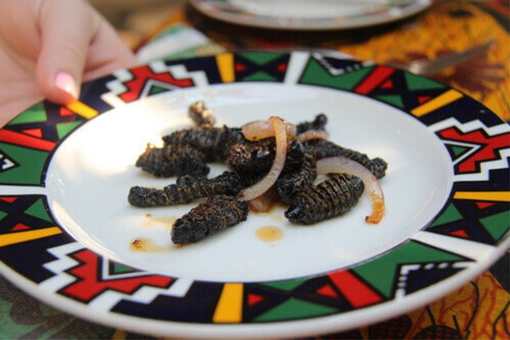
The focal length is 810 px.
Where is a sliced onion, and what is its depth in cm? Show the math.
Pixel: (274, 167)
Endpoints: (248, 200), (282, 120)
Apparent span = √((282 - 248)² + (200 - 120)²) = 87 px
Real span ≈ 3.6 cm
Distance from the camera = focal length × real span / apparent span = 810 × 3.6 / 87 = 33.5 cm
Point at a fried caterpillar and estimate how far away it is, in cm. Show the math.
Pixel: (186, 190)
Endpoints: (127, 199), (240, 182)
Apparent span = √((240 - 127)² + (199 - 182)²) = 114 px
Real span ≈ 4.7 cm
Distance from the camera = focal length × real span / apparent span = 810 × 4.7 / 114 = 33.4 cm
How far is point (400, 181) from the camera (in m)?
0.342
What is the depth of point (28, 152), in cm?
34.8
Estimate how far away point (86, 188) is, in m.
0.345
